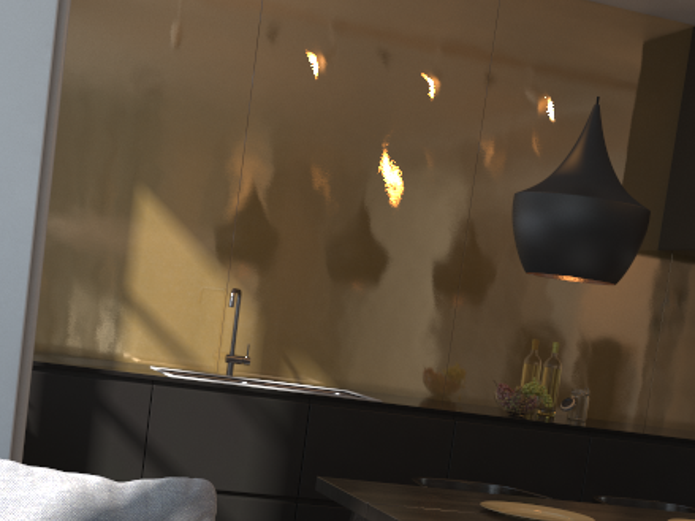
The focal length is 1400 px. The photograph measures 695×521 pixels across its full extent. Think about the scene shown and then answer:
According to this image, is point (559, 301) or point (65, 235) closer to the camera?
point (65, 235)

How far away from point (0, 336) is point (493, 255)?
3.71 meters

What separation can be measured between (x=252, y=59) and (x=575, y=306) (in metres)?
1.88

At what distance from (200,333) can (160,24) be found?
129 cm

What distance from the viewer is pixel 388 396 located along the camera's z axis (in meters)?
6.16

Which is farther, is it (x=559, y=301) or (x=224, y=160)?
(x=559, y=301)

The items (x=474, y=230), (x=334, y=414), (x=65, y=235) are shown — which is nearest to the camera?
(x=334, y=414)

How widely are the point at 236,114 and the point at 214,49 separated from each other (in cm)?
28

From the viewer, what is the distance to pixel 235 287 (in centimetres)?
619

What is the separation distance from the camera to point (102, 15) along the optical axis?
6.03 meters

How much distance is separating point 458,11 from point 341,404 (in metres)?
1.95

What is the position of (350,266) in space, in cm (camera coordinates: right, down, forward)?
(1, 3, 635)

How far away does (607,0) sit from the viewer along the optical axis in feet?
21.8

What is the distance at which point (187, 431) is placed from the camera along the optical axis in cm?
542

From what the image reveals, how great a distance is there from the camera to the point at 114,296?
6.04 m

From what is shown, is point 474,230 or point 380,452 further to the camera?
point 474,230

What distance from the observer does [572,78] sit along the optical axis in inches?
262

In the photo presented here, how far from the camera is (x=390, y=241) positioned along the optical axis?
21.0ft

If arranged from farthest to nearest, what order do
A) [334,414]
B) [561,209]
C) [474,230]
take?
1. [474,230]
2. [334,414]
3. [561,209]

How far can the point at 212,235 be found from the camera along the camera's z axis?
616 centimetres

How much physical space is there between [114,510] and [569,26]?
4.47m

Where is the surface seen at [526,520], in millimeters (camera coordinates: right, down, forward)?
(536, 771, 4124)

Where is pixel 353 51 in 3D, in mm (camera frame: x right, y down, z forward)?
(31, -896, 6351)
